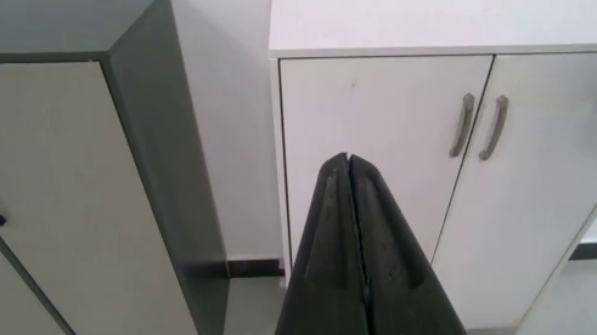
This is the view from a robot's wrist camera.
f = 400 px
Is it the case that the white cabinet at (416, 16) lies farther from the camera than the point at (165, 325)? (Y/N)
N

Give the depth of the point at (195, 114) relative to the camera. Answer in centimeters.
About 75.3 cm

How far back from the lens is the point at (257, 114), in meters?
About 0.763 m

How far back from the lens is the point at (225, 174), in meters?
About 0.842 m

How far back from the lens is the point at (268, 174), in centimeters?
About 84.4 cm

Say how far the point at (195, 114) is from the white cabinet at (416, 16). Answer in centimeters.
About 43.2 cm

